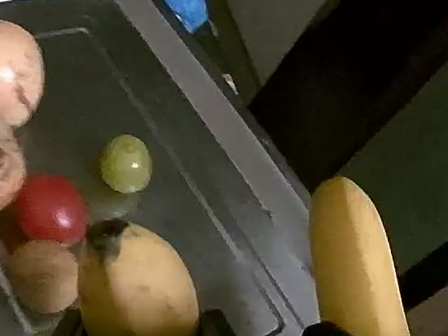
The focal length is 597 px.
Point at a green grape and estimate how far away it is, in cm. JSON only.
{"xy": [126, 164], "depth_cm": 27.2}
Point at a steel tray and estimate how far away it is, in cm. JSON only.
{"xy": [201, 90], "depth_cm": 33.6}
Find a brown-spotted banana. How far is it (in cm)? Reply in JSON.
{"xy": [137, 306], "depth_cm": 13.0}
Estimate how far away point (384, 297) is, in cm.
20.4
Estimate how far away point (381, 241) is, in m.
0.22
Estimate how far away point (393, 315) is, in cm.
20.1
